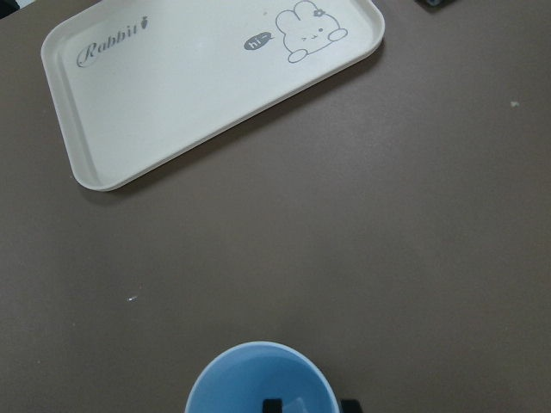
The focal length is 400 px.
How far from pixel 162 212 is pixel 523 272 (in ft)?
0.897

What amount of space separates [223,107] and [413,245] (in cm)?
20.2

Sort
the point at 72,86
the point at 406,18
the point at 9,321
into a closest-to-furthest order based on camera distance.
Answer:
the point at 9,321 → the point at 406,18 → the point at 72,86

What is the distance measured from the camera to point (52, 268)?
0.337m

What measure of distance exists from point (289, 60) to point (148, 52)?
148 mm

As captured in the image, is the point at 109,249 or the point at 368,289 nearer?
the point at 368,289

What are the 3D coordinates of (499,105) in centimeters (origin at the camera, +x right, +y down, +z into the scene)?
(17.4, -7.8, 31.0)

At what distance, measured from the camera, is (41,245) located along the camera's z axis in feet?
1.141

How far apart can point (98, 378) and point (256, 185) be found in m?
0.189

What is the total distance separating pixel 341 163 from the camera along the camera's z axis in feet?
1.046

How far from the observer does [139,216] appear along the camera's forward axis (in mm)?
338

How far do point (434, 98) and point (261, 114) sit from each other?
14.4cm

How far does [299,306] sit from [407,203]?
111mm

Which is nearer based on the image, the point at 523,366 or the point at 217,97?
the point at 523,366

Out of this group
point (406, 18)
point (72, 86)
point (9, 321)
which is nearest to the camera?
point (9, 321)

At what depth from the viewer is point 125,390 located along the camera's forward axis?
289mm

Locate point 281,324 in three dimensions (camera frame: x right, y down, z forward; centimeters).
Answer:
(0.4, 8.5, 28.4)

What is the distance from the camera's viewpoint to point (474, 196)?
0.289 metres

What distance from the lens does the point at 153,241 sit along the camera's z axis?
328 mm

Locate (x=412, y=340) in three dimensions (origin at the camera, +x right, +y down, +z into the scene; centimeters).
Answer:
(9.0, 9.0, 26.4)

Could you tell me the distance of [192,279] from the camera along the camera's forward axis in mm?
309

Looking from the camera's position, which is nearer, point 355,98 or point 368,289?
point 368,289

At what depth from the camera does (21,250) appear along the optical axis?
35.0 cm
